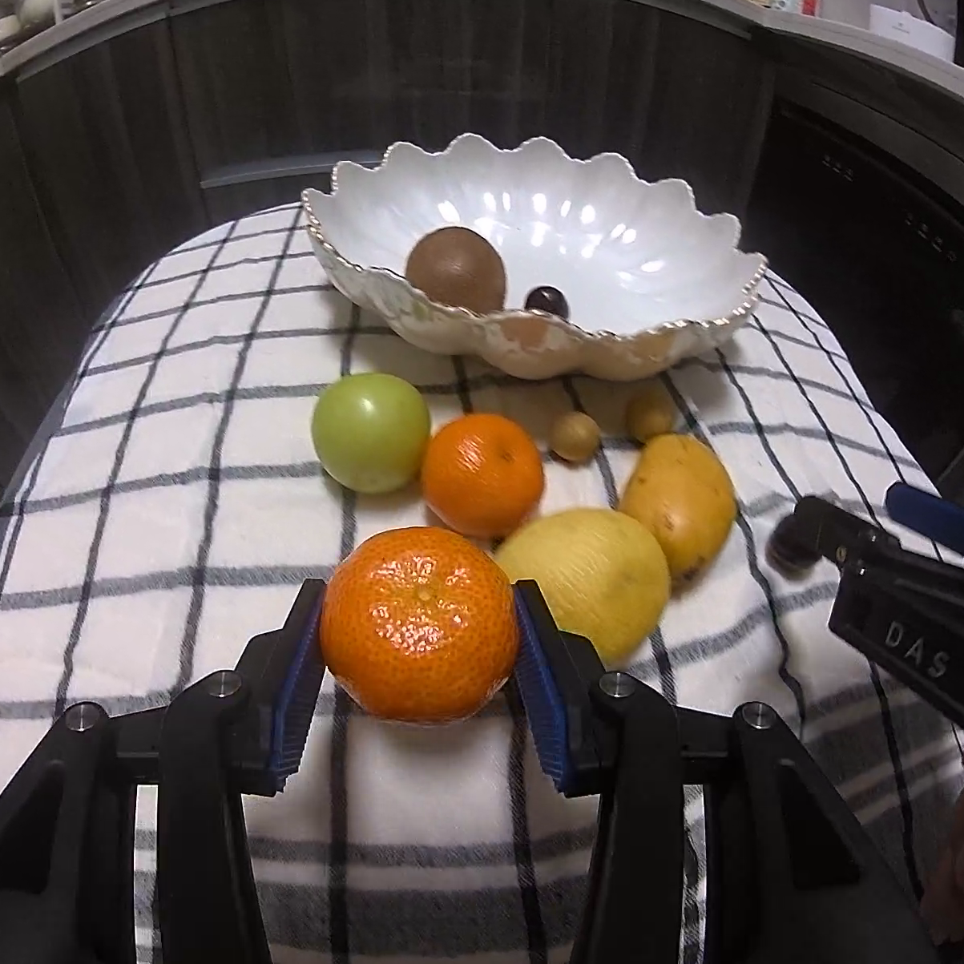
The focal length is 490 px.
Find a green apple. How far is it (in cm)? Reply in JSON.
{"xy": [369, 426], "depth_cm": 18.0}
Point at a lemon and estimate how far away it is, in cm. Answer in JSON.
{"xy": [600, 571], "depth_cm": 12.7}
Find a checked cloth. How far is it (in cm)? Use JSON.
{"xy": [159, 528], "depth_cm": 19.7}
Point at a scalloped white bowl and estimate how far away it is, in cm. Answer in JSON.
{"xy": [658, 282], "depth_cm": 30.1}
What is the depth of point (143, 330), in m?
0.297
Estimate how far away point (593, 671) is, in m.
0.078
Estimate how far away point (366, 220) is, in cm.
31.3
